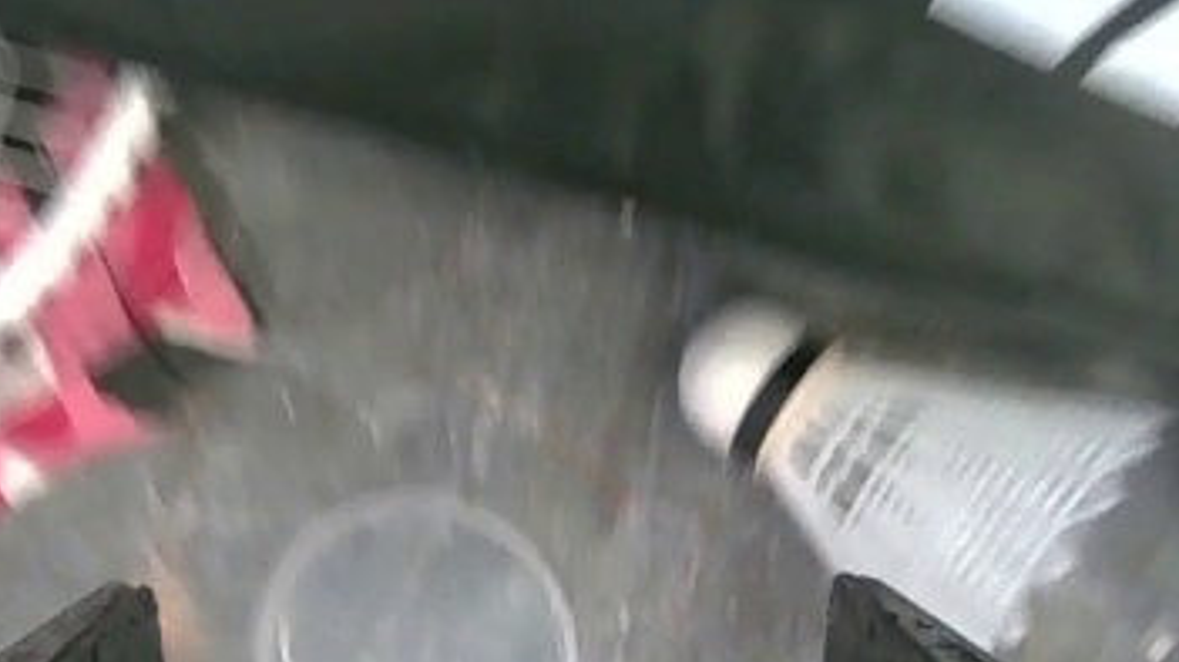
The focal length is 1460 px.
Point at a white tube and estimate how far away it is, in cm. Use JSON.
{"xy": [932, 468], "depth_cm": 26.1}
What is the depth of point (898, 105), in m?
0.217
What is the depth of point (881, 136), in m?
0.217
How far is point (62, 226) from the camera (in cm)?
25.6
